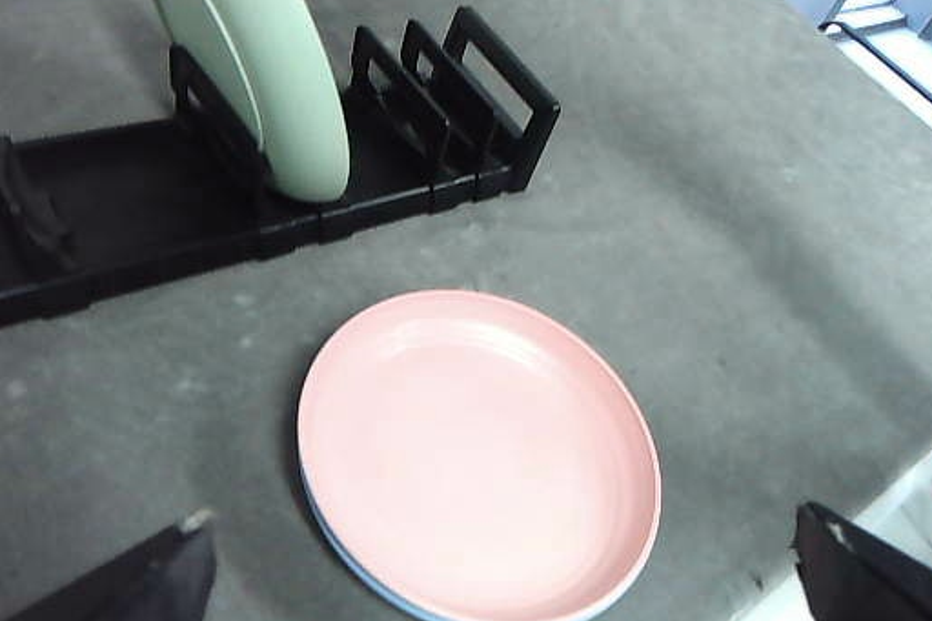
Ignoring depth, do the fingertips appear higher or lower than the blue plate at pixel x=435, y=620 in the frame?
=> The fingertips are higher in the frame.
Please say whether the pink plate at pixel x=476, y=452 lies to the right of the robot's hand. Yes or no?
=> No.
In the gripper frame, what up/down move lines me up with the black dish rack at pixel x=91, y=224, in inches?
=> The up/down move of the end effector in its own frame that lines it up with the black dish rack at pixel x=91, y=224 is 1.5 in down.
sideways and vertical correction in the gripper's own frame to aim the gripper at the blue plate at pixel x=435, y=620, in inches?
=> Aligning the claw with the blue plate at pixel x=435, y=620 in the gripper's frame takes 1.3 in to the left and 7.2 in down.
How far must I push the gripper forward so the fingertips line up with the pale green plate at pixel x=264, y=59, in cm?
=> Something like 29.9 cm.
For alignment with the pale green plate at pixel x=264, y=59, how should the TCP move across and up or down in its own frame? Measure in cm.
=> To center the pale green plate at pixel x=264, y=59 on the tool axis, the gripper moves 11.3 cm to the left and 5.6 cm up.
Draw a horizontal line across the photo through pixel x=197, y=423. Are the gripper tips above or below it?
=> The gripper tips appear below pixel x=197, y=423 in the photo.
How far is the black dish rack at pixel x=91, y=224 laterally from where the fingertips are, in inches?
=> For the black dish rack at pixel x=91, y=224: 9.4 in to the left.
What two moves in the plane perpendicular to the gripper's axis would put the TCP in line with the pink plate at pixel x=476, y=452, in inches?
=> To line the gripper up with the pink plate at pixel x=476, y=452 in its own frame, it should move 0.7 in to the left and 6.1 in down.
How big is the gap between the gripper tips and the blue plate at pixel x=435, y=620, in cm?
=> Looks like 27.4 cm.
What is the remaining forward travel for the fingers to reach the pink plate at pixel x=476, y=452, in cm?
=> 30.7 cm along the approach axis.
